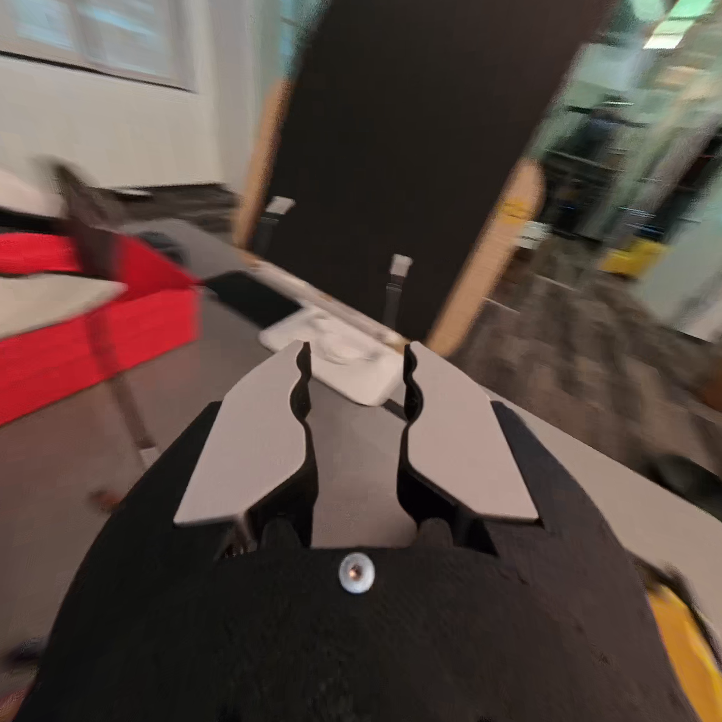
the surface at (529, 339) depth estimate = 2288 millimetres.
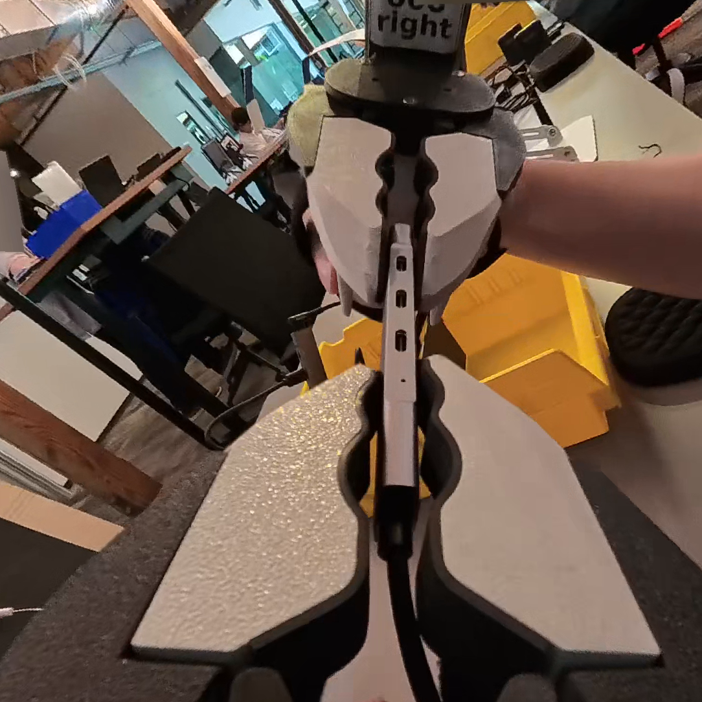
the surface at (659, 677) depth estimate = 54 millimetres.
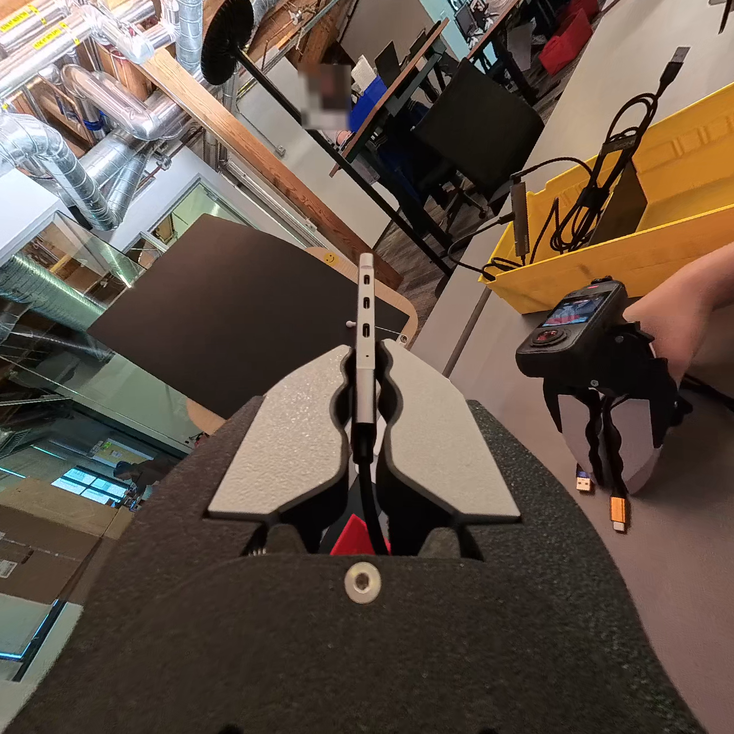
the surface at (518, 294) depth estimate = 480 millimetres.
